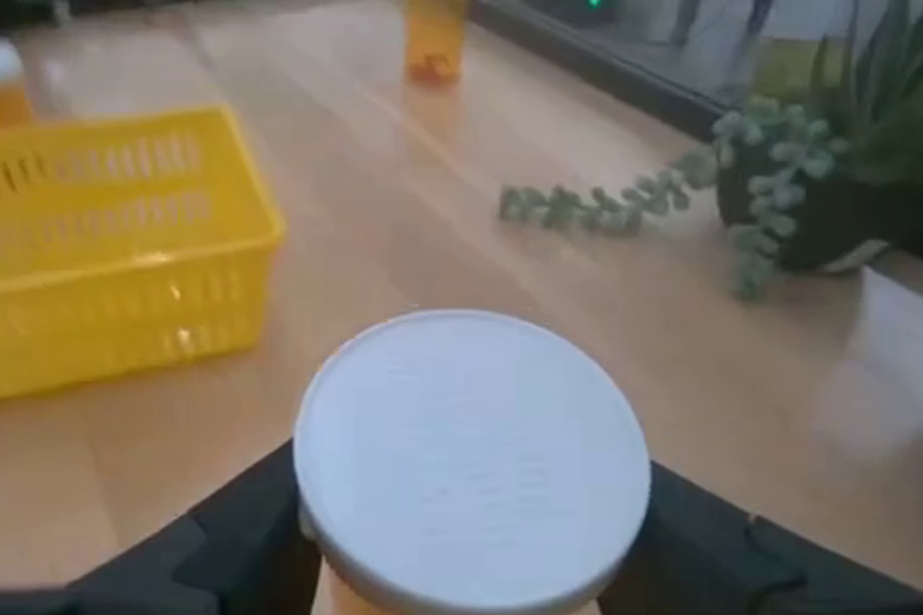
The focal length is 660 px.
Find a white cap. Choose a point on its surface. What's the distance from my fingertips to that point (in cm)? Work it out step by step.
Where the fingertips would meet: pixel (449, 474), depth ~ 10.9 cm
White cap: pixel (470, 446), depth ~ 8.5 cm
Forward = object depth - fingertip depth = 8.5 - 10.9 = -2.4 cm
Right of the fingertips ~ 0.0 cm
Down from the fingertips ~ -0.8 cm
Total distance = sqrt(forward**2 + right**2 + down**2) = sqrt((-2.4)**2 + 0.0**2 + (-0.8)**2) = 2.5 cm
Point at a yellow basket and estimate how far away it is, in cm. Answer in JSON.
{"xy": [35, 259], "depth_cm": 29.0}
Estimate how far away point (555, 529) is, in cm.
7.8
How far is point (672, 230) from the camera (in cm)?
34.0
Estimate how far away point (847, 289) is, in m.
0.31
